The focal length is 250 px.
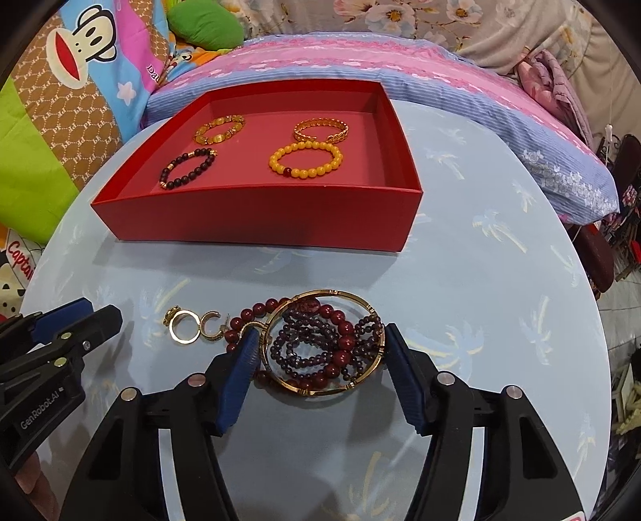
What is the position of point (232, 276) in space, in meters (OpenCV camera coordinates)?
(-0.057, 0.004, 0.151)

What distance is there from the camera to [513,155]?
24.9cm

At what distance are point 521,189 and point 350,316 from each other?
0.249m

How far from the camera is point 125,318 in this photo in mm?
135

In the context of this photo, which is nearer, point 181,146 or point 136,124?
point 181,146

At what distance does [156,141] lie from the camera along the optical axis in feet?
0.636

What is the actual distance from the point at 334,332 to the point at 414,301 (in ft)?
0.173

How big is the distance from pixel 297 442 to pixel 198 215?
140 millimetres

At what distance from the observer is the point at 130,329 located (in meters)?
0.131

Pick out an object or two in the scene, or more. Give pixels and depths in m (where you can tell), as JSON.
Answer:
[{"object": "gold ring", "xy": [182, 327]}, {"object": "tray", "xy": [257, 225], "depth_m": 0.143}, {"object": "round table", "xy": [501, 281], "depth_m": 0.143}, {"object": "gold hoop", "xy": [210, 327]}, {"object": "gold bangle", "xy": [333, 295]}]

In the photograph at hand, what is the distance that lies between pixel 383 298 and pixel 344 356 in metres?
0.045

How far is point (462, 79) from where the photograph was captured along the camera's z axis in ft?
1.326

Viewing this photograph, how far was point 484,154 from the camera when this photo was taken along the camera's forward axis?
0.774 feet

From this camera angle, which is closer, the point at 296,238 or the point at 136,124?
the point at 296,238

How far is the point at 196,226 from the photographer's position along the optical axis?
0.147m

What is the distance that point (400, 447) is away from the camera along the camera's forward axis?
9.6 cm

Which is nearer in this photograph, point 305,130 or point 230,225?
point 230,225

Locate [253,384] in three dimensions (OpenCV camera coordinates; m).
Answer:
(-0.035, 0.060, 0.116)
